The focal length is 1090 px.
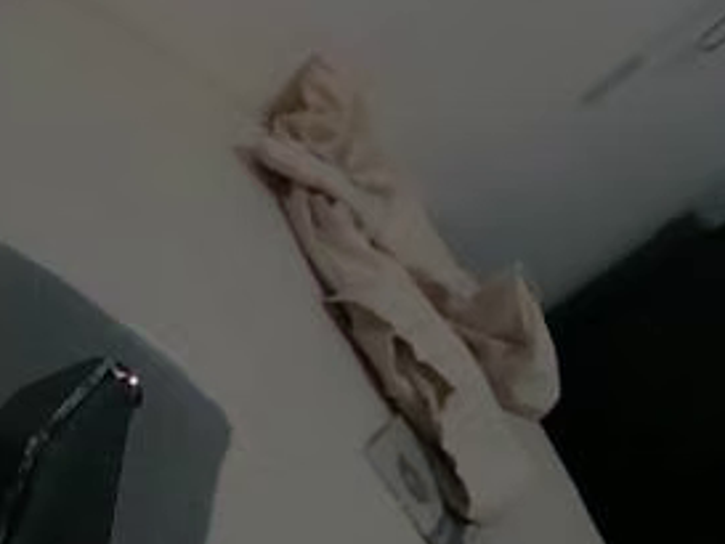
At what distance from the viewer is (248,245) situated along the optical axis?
968 millimetres

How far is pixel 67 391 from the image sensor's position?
9.9cm

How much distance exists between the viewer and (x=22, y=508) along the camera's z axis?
8.2 cm

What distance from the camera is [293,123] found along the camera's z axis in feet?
3.924

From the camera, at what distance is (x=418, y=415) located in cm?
101.8

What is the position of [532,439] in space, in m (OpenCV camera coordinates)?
(0.208, 0.205, 1.320)

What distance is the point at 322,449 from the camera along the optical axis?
0.851 metres

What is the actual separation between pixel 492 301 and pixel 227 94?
0.360m

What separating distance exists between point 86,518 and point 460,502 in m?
0.916

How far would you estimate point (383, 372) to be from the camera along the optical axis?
1.020m

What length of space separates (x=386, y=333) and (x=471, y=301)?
16.7 cm

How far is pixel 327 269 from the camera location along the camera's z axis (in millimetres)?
1053

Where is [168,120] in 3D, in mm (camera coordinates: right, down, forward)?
(-178, -139, 991)

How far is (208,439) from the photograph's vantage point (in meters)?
0.551

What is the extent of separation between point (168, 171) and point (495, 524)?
0.461 metres

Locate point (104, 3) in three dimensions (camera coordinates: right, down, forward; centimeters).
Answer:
(-24.4, -25.4, 102.1)
